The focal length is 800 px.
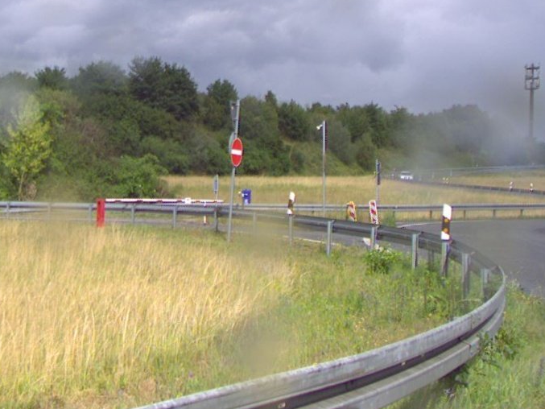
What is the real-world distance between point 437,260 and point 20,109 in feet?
121

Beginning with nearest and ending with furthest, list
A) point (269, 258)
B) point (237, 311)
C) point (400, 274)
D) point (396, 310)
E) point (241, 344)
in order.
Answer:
point (241, 344), point (237, 311), point (396, 310), point (400, 274), point (269, 258)

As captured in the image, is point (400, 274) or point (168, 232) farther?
point (168, 232)

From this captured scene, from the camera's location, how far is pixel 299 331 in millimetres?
9354

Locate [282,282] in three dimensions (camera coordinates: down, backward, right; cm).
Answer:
(121, -1314, 12)

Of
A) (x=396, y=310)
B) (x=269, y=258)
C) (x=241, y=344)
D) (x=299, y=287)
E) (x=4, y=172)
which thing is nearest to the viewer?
(x=241, y=344)

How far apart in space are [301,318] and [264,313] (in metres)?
0.70

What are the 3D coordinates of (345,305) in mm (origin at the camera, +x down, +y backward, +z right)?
(1416, -12108, 1012)

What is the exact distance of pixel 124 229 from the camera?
24.6 meters

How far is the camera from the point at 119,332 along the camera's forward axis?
898 cm

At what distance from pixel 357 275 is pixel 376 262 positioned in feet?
3.72

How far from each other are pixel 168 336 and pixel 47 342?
1.40 metres

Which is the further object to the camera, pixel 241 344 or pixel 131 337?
pixel 241 344

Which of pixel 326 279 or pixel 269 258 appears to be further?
pixel 269 258

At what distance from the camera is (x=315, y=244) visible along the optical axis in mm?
20986

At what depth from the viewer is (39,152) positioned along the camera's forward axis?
156 feet

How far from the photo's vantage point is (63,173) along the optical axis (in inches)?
1955

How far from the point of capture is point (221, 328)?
30.6ft

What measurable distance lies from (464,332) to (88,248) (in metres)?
14.2

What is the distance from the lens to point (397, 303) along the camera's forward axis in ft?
35.8

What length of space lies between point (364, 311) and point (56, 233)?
14744 mm

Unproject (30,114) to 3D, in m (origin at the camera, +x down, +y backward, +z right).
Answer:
(-5.21, -46.17, -14.33)

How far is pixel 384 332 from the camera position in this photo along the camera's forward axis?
946cm
